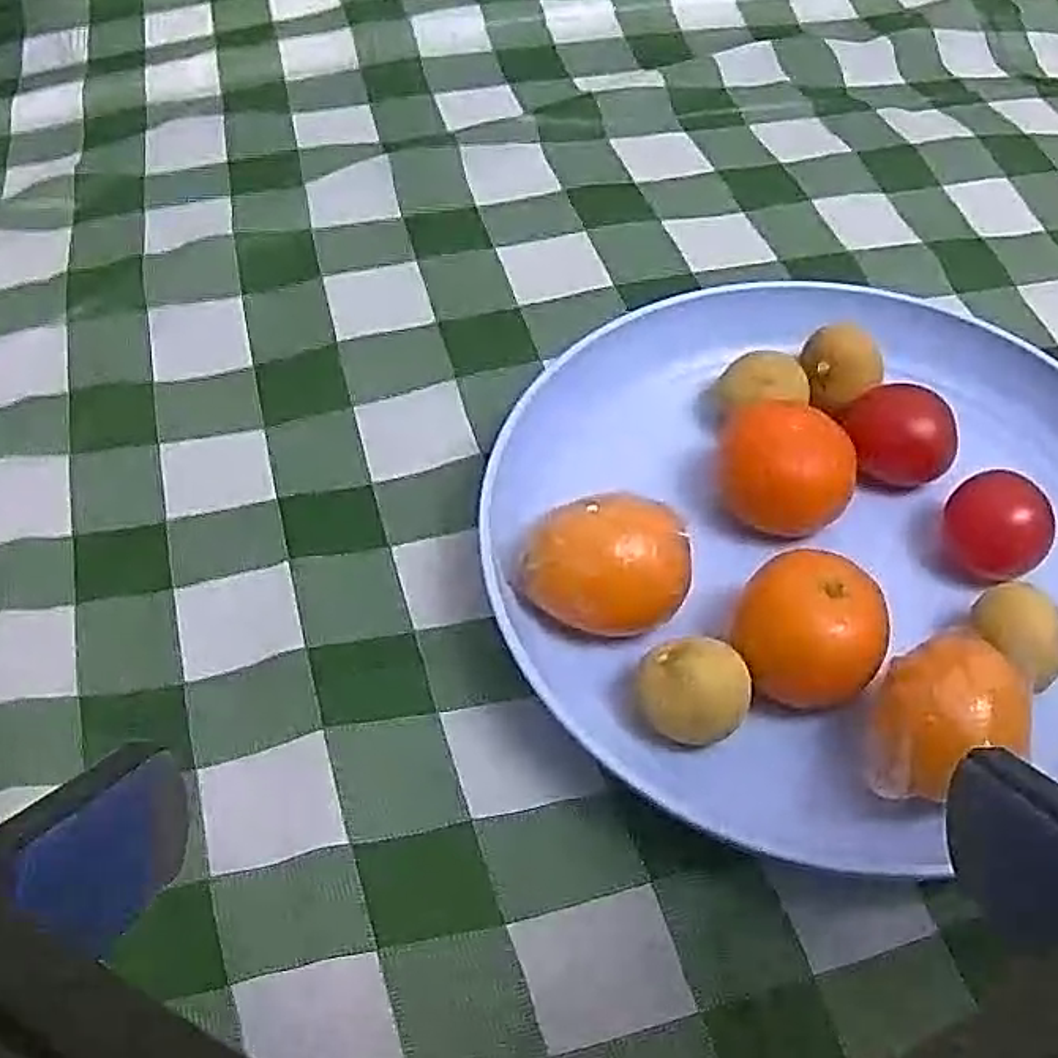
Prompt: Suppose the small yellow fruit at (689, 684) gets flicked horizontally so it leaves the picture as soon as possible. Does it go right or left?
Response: right

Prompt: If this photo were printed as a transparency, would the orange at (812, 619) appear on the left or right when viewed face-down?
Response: left

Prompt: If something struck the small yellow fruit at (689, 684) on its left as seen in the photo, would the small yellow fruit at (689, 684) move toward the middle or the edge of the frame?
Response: the edge

